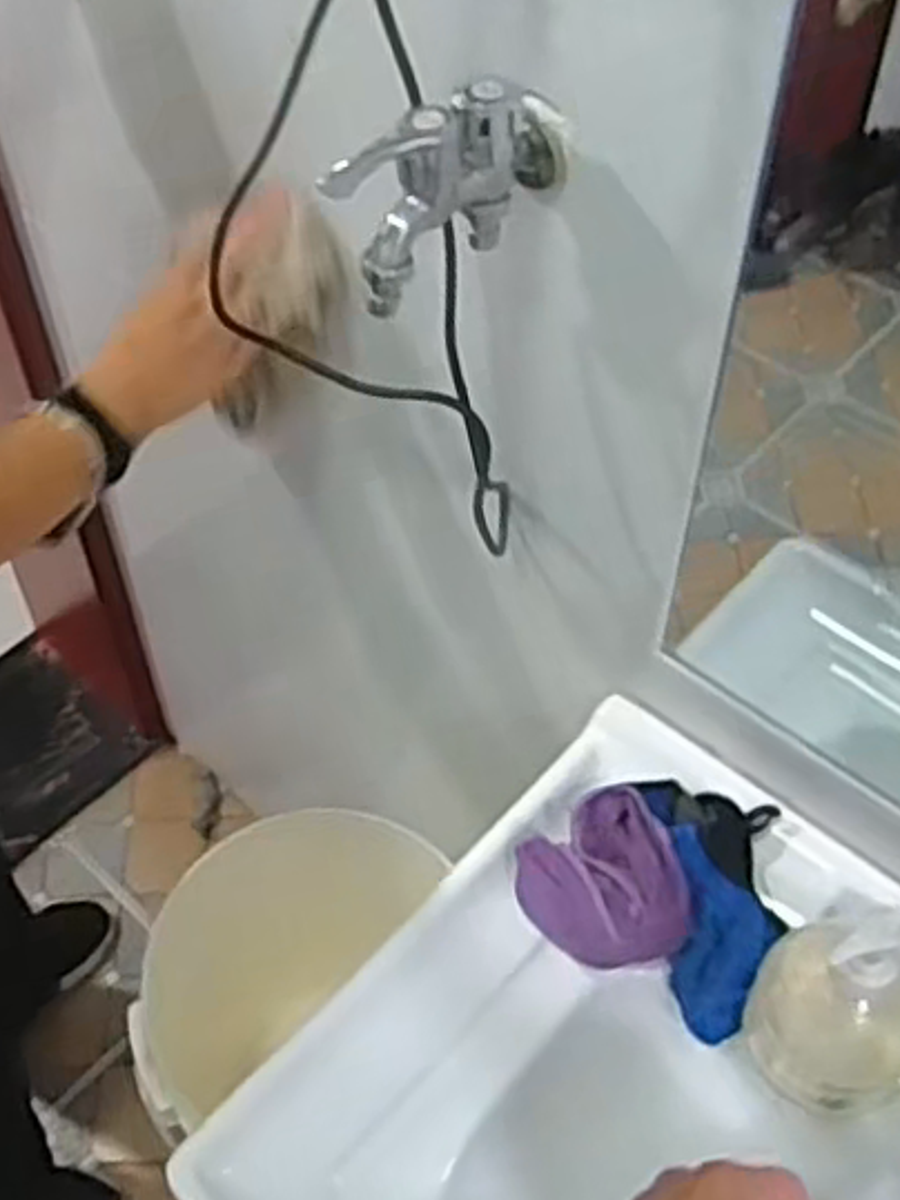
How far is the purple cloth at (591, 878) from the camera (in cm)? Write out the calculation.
Opposite edges: (606, 787), (606, 971)
True size: about 11.0 cm
Apparent size = 971 - 787 = 184 px
Focal length: about 1260 px
Depth = focal length * true size / apparent size = 1260 * 11.0 / 184 = 75.3 cm
